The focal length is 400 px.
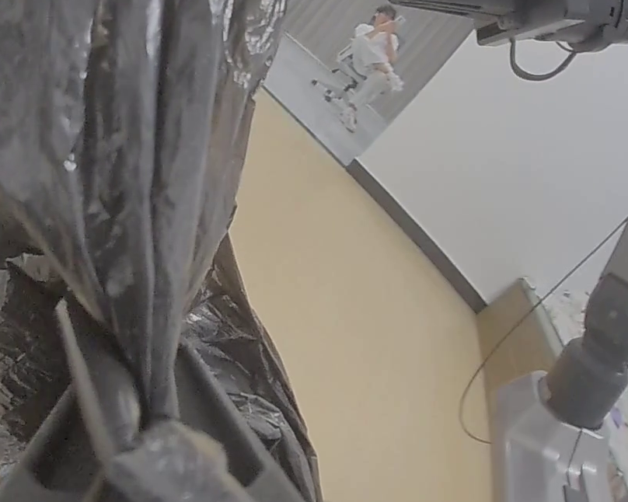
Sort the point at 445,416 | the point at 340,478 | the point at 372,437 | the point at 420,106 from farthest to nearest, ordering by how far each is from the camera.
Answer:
the point at 420,106, the point at 445,416, the point at 372,437, the point at 340,478

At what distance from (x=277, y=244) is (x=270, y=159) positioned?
1.714ft

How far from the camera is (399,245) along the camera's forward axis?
7.024 feet

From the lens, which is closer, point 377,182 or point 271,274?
point 271,274

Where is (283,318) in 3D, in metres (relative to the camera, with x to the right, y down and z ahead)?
(-0.066, 0.157, 0.982)

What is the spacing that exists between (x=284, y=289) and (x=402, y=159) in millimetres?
1474

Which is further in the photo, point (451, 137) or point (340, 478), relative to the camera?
point (451, 137)

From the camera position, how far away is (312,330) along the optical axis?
1.051 metres

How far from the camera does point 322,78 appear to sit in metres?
4.143

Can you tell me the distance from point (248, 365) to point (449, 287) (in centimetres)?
237.0

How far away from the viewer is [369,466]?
90.2 cm

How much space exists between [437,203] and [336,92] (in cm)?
214.6

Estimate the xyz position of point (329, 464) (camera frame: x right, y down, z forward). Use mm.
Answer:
(54, 414, 813)

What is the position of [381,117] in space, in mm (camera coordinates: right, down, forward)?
(625, -1109, 3537)

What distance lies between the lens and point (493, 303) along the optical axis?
2371 millimetres

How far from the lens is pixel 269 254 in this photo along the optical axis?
1120 mm

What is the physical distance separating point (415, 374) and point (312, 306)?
0.470m

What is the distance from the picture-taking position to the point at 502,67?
2.038 meters

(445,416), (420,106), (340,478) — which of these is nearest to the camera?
(340,478)

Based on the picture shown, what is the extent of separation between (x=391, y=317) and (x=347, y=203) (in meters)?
0.645

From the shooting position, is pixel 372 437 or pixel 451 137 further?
pixel 451 137

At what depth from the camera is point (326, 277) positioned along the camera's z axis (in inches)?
50.87

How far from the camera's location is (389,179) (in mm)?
2347
